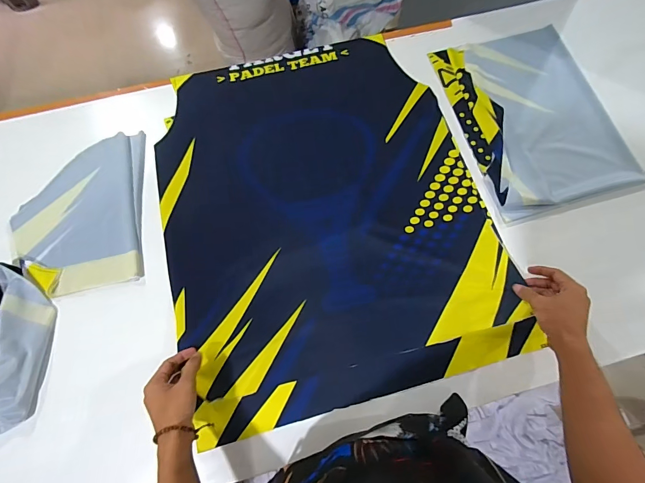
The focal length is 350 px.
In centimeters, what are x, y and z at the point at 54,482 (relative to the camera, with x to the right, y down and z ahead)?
(-42.8, 38.6, 56.1)

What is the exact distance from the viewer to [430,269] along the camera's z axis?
2.041ft

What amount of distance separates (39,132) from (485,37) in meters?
1.00

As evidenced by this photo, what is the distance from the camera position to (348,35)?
1.44m

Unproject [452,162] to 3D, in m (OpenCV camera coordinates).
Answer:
(0.262, -0.160, 0.699)

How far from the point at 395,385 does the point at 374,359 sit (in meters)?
0.05

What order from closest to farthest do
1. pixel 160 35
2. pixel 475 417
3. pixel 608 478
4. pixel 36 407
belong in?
pixel 608 478, pixel 36 407, pixel 475 417, pixel 160 35

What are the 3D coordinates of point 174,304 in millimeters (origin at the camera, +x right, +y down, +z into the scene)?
(-256, 110, 606)

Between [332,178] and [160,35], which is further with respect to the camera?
[160,35]

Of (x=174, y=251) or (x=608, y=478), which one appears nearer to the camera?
(x=608, y=478)

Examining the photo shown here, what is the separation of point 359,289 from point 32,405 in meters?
0.55

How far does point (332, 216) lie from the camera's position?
64.7cm

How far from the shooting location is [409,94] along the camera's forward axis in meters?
0.73

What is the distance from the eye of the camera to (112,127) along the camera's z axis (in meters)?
0.84

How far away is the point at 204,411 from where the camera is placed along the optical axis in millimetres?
557

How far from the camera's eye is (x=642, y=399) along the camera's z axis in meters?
1.27

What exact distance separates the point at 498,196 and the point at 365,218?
0.26m

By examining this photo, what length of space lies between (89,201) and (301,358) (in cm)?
49.2

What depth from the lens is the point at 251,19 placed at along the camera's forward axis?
46.89 inches

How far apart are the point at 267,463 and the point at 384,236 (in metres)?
0.42

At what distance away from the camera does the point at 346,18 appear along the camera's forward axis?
56.04 inches

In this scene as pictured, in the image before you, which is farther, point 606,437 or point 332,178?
point 332,178

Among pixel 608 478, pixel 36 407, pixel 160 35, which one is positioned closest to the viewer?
pixel 608 478
